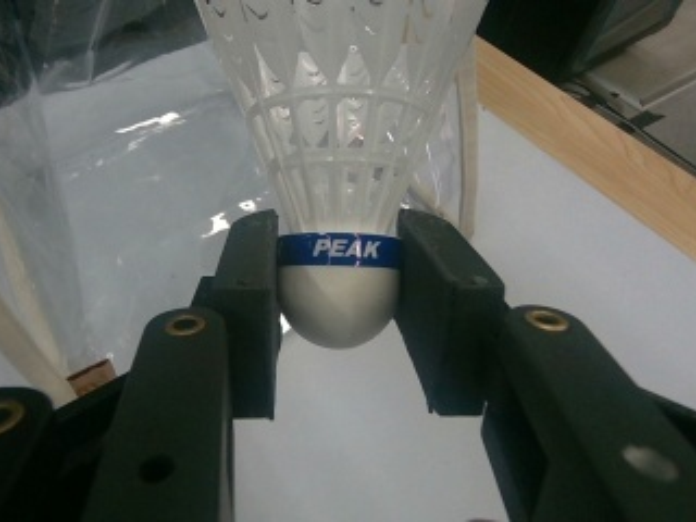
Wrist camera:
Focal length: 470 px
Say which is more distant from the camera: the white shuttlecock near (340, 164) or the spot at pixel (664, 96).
The spot at pixel (664, 96).
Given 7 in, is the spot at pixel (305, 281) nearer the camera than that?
Yep.
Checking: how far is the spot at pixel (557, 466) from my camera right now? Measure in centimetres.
5.9 cm.
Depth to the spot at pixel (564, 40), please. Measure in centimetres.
139.6 cm.
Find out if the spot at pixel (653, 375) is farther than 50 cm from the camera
Nope.
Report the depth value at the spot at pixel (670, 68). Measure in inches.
68.1 in.
